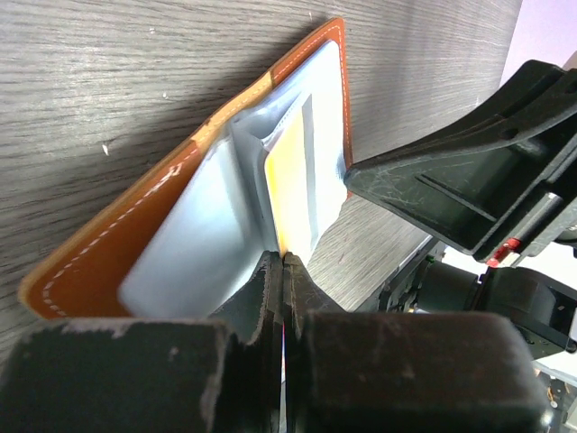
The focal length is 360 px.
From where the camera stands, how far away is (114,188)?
10.5 centimetres

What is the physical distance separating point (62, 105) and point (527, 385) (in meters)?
0.106

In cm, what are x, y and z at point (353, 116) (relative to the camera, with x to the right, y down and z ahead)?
(3.8, -5.9, 20.6)

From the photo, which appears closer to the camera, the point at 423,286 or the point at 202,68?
the point at 202,68

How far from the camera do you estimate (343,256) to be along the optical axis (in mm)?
254

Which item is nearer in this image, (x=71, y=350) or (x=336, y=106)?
(x=71, y=350)

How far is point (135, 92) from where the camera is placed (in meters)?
0.102

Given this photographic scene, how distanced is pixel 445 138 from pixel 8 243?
0.614 ft

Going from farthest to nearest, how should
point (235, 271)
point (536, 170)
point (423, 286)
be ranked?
point (423, 286)
point (536, 170)
point (235, 271)

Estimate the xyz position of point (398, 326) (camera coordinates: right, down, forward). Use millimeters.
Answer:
(11, 10, 34)

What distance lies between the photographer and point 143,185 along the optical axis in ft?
0.336

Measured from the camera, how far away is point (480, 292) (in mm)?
374

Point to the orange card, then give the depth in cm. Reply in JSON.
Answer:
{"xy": [290, 180], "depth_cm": 14.1}

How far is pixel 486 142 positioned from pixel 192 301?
0.152m

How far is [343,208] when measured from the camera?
0.232 meters

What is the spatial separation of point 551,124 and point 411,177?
2.55 inches

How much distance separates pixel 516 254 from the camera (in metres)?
0.187

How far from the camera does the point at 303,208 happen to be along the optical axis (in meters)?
0.157
